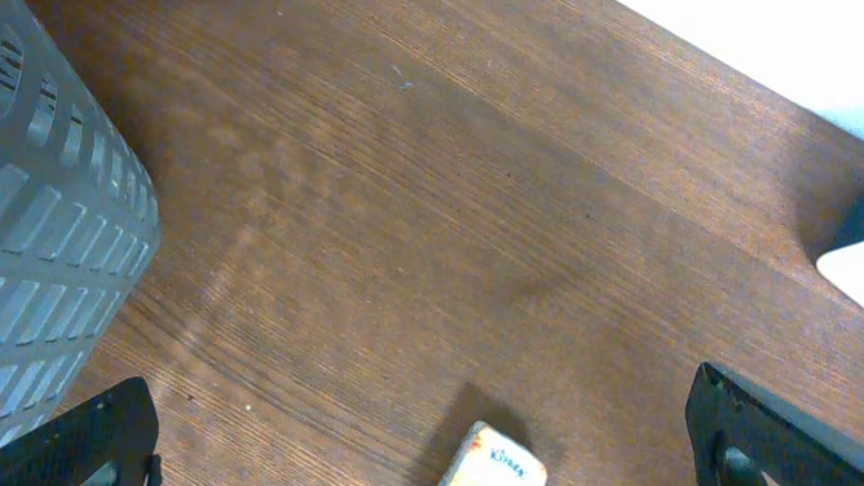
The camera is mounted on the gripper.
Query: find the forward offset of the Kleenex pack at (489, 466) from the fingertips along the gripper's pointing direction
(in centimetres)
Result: Estimated 14.0 cm.
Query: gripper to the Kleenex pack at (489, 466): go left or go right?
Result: Right, no doubt.
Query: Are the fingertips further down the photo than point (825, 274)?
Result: Yes.
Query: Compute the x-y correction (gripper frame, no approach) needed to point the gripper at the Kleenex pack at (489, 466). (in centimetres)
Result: Move 5.0 cm right and 19.4 cm down.
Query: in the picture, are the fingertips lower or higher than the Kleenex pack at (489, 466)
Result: The fingertips are higher in the picture.
